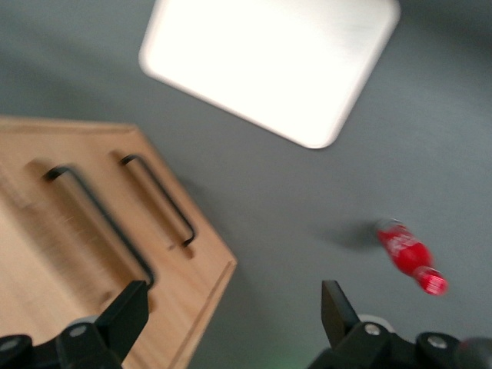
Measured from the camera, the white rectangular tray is 518 mm away.
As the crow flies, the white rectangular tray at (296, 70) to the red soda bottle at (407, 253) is 347 mm.
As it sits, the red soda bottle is 188 mm tall.
